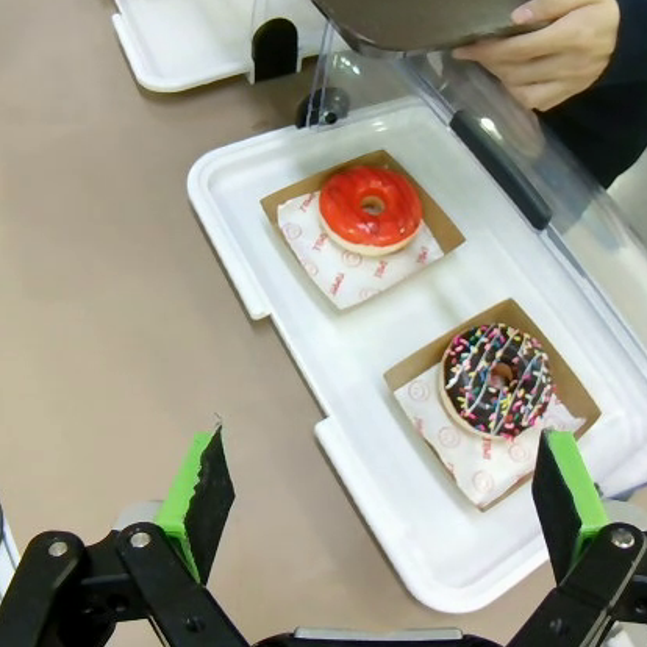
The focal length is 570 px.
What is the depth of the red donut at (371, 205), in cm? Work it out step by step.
True span ~ 9.3 cm
Edges: (319, 210), (422, 210)
Span in pixels = 422 - 319 = 103 px
Distance = focal length * true span / span in pixels = 570 * 9.3 / 103 = 51.5 cm
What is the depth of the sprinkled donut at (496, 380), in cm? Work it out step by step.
True span ~ 9.2 cm
Edges: (449, 347), (543, 412)
Span in pixels = sqrt((543 - 449)**2 + (412 - 347)**2) = 114 px
Distance = focal length * true span / span in pixels = 570 * 9.2 / 114 = 46.0 cm
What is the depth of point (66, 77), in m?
0.578
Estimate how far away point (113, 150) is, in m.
0.534
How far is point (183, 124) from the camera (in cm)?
56.7
